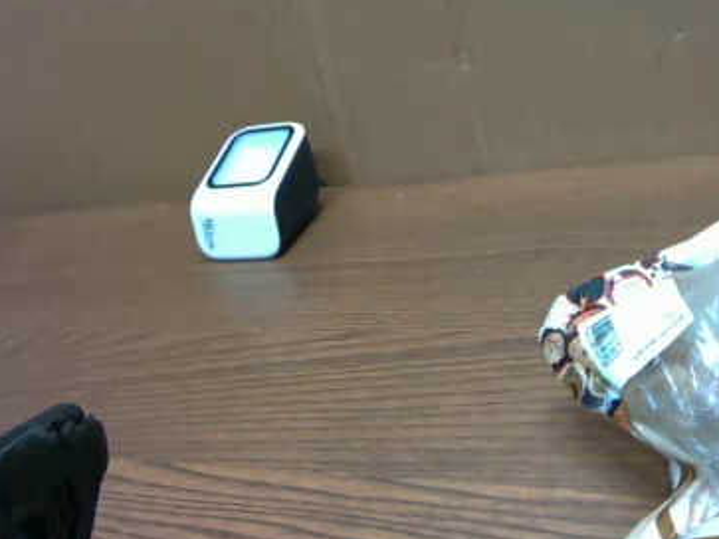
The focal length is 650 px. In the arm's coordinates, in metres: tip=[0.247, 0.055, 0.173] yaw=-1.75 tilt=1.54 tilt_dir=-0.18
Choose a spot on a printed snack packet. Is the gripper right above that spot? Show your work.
Printed snack packet: at (638, 312)
Spot straight below the gripper: below the picture
Error right in the picture ≈ 0.068 m
Error up in the picture ≈ 0.161 m
Picture right, in the arm's axes = (cos(yaw), sin(yaw)) = (cos(-1.75), sin(-1.75)) = (-0.178, -0.984)
Picture up, in the arm's axes = (-sin(yaw), cos(yaw)) = (0.984, -0.178)
Move = error right * picture right + error up * picture up = 0.068 * (-0.178, -0.984) + 0.161 * (0.984, -0.178) = (0.146, -0.096) m
Target = tip + move = (0.247, 0.055) + (0.146, -0.096) = (0.393, -0.041) m
Length of the move = sqrt(0.146^2 + (-0.096)^2) = 0.175 m
Lined up (within 0.02 m)? 0.175 >= 0.02, so no
